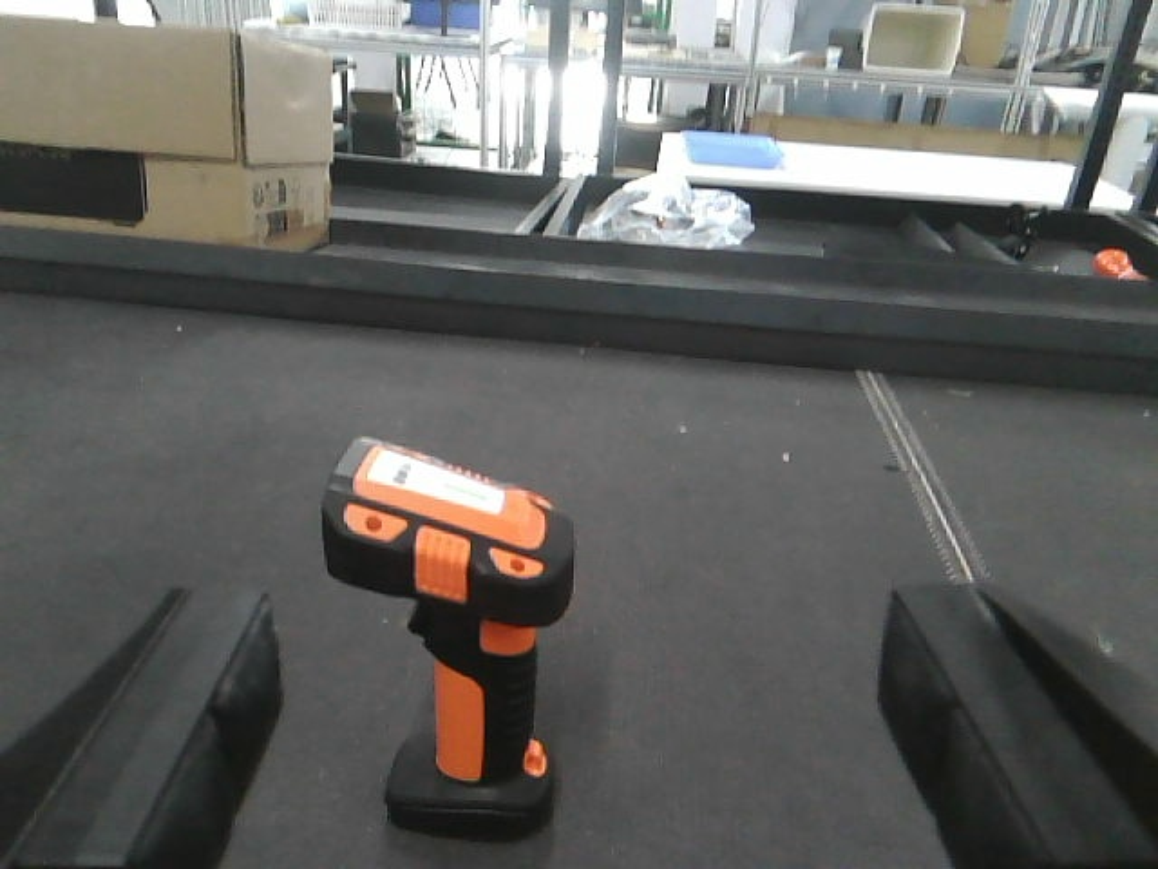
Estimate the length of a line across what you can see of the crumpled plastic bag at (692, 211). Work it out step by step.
Actual span ≈ 28.6 cm
Edge pixels: (602, 204), (751, 216)
Span in pixels = √((751 - 602)² + (216 - 204)²) = 149 px
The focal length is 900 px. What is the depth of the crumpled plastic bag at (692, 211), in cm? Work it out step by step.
Depth = focal length × actual span / span in pixels = 900 × 28.6 / 149 = 172.8 cm
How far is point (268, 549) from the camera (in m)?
0.62
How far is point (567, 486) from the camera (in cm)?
71.0
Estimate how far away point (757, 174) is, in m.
2.14
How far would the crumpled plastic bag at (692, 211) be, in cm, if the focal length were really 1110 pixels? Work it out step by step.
Depth = focal length × actual span / span in pixels = 1110 × 28.6 / 149 = 213.1 cm
